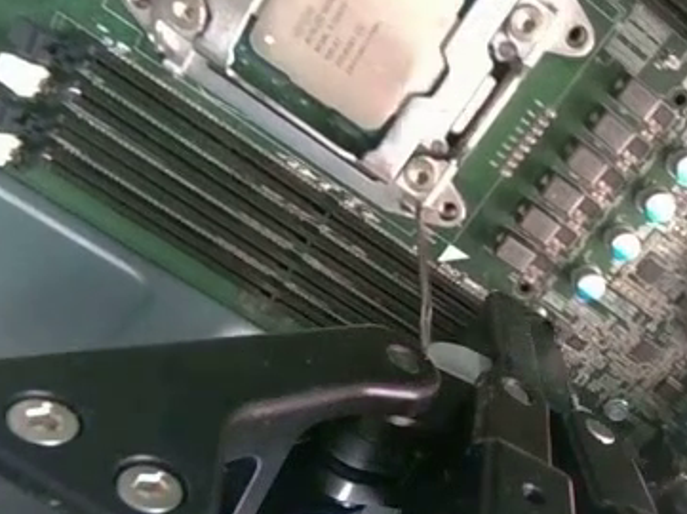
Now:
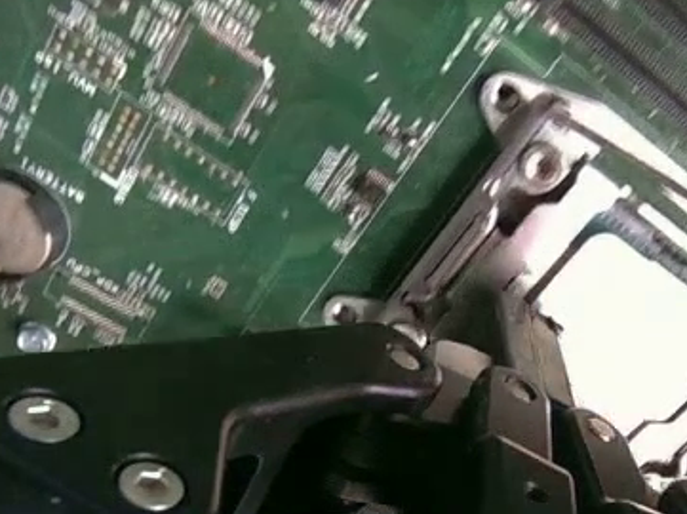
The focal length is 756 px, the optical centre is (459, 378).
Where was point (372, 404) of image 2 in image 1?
on the gripper
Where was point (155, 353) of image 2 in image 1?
on the gripper
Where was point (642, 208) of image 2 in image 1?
out of view
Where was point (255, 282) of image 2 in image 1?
out of view
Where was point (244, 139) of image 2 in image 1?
out of view
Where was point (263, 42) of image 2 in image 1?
out of view
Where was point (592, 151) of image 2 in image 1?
out of view
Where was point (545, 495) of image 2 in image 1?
on the gripper
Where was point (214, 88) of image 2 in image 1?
out of view
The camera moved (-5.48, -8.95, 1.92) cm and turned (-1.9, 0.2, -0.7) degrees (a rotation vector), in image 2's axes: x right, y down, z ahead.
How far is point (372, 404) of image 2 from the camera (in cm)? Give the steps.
Match in image 1: it moves with the camera, so can't triangulate
Estimated depth ≈ 10.7 cm
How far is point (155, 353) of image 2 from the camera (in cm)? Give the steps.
Match in image 1: it moves with the camera, so can't triangulate
Estimated depth ≈ 8.7 cm
